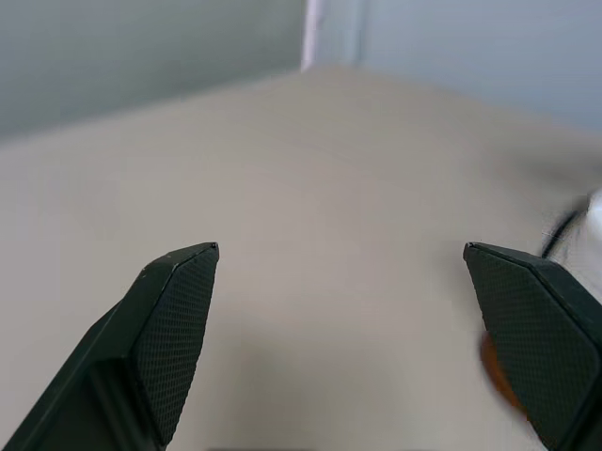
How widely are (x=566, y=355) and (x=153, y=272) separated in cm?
7.8

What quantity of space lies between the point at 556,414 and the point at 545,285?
0.02 m

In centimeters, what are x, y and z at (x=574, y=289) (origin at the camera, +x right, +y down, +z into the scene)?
(5.2, 1.2, 7.0)

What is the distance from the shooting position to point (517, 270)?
7.8 centimetres

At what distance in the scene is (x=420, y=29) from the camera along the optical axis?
88.4 cm

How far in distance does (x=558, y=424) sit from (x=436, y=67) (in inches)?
38.48

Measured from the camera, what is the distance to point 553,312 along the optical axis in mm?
67

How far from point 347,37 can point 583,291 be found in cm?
104.4

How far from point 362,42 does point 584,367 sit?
3.412 ft

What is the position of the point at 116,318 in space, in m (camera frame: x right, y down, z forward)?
(-0.032, 0.016, 0.064)

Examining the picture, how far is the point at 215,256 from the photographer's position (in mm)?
103

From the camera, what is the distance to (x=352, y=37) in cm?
96.9

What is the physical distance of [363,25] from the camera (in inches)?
37.20

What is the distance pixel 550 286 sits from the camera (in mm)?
70

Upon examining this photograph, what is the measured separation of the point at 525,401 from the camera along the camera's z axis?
0.243ft

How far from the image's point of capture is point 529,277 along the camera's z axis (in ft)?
0.24

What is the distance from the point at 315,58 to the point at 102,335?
3.654 ft

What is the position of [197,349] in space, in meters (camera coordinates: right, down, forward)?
(-0.024, 0.028, 0.085)
